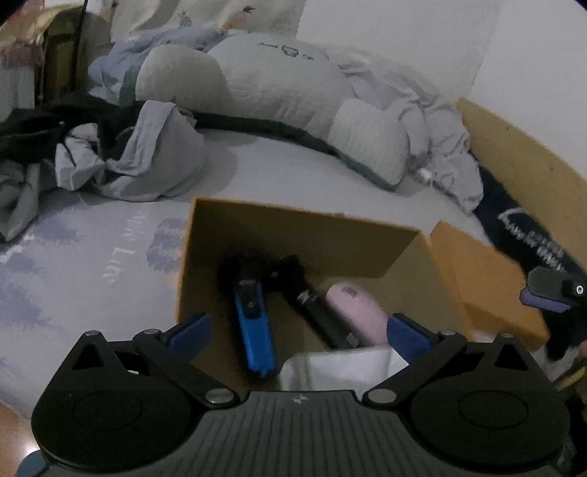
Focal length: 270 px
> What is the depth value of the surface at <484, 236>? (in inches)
29.9 inches
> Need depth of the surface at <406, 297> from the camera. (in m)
0.369 metres
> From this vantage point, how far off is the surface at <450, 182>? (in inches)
35.3 inches
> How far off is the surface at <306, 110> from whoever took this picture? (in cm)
64.8 centimetres
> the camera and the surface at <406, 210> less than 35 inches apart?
yes
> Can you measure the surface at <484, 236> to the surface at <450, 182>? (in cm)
25.3 centimetres
